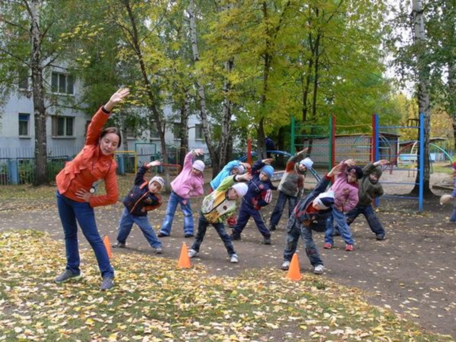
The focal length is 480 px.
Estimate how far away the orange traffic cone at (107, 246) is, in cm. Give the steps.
Opposite edges: (105, 235), (111, 258)
Real span: about 37.0 cm
Apparent span = sqrt((111 - 105)^2 + (258 - 235)^2) = 24 px
Distance from the camera = focal length * real span / apparent span = 480 * 37.0 / 24 = 740.0 cm
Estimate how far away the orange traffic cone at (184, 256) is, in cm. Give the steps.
Opposite edges: (185, 242), (180, 268)
Real span: about 36.4 cm
Apparent span = sqrt((185 - 180)^2 + (268 - 242)^2) = 26 px
Distance from the camera = focal length * real span / apparent span = 480 * 36.4 / 26 = 672.0 cm
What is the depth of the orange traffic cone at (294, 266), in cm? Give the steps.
Opposite edges: (296, 253), (289, 279)
Real span: about 35.5 cm
Apparent span = sqrt((296 - 289)^2 + (279 - 253)^2) = 27 px
Distance from the camera = focal length * real span / apparent span = 480 * 35.5 / 27 = 631.1 cm
